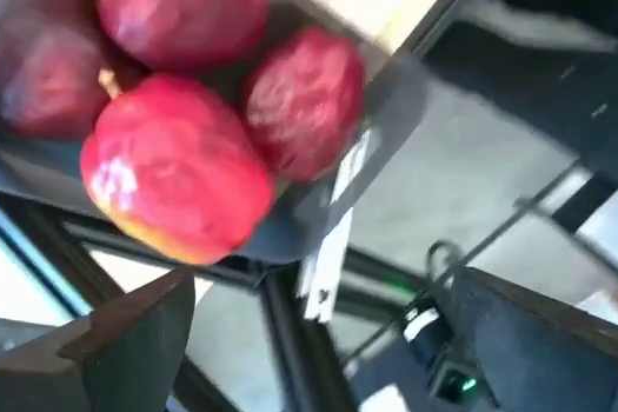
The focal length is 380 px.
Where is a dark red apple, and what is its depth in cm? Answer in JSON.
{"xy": [303, 113], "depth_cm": 20.0}
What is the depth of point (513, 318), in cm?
8.0
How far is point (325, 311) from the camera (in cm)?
26.8
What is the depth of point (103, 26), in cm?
16.8
